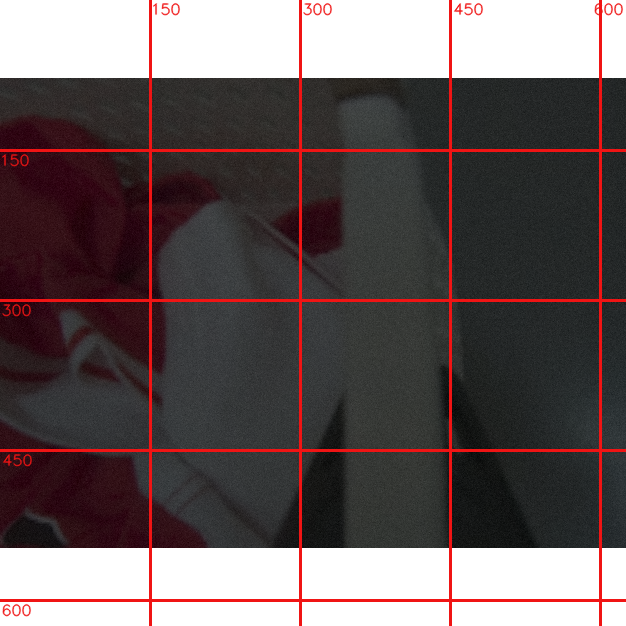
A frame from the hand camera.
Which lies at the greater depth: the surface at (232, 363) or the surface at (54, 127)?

The surface at (54, 127).

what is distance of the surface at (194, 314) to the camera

15.9 cm.

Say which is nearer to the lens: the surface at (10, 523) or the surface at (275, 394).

The surface at (275, 394).

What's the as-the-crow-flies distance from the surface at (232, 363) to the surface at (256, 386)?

0.9 cm.

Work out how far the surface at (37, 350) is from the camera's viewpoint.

16.7 cm.

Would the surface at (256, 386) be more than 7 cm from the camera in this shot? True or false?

True.

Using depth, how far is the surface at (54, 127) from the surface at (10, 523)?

14.9 cm.

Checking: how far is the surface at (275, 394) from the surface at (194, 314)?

3.2 cm.

